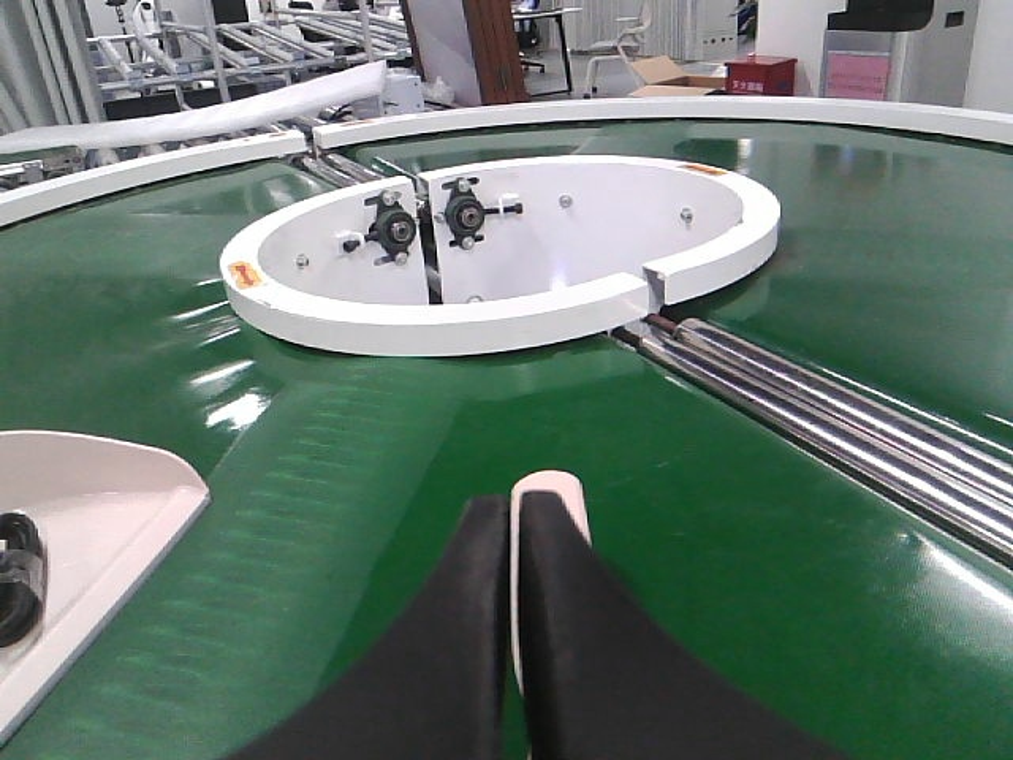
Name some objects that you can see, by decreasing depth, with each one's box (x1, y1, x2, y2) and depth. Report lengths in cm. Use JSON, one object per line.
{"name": "black plastic part", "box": [442, 177, 488, 247], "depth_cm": 114.9}
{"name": "black plastic part", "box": [364, 193, 418, 264], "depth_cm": 109.2}
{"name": "white tray", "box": [0, 431, 209, 746], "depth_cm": 51.2}
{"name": "metal rail", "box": [614, 318, 1013, 567], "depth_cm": 46.9}
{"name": "black plastic part", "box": [0, 513, 44, 648], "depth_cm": 41.4}

